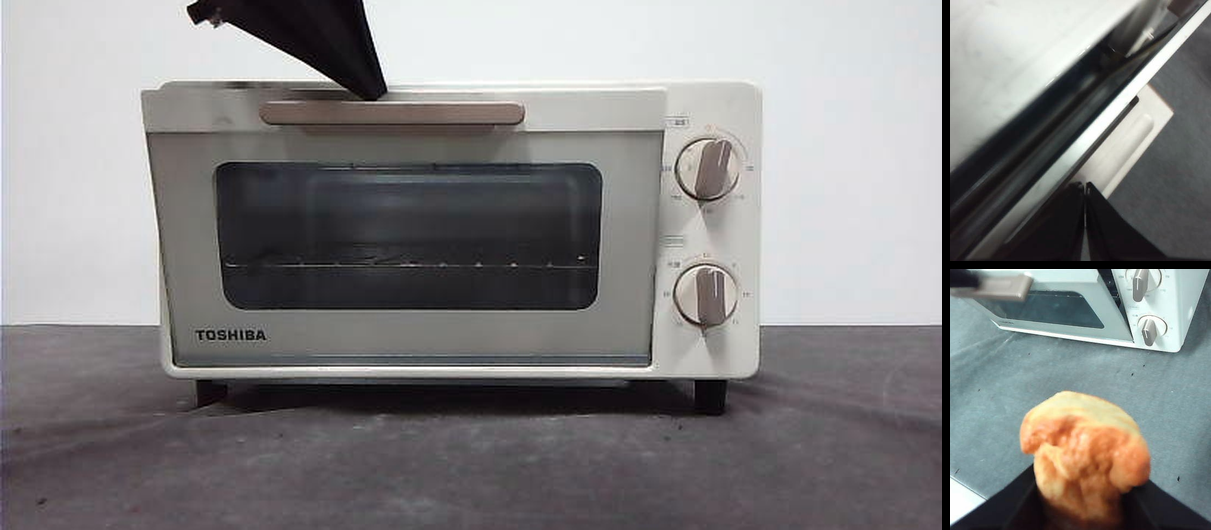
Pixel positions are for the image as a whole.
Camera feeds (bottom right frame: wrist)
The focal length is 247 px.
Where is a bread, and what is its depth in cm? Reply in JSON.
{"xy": [1083, 447], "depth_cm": 7.5}
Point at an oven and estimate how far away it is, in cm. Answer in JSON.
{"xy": [1163, 319], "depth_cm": 29.3}
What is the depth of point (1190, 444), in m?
0.31
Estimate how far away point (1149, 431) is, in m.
0.33
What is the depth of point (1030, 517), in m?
0.09
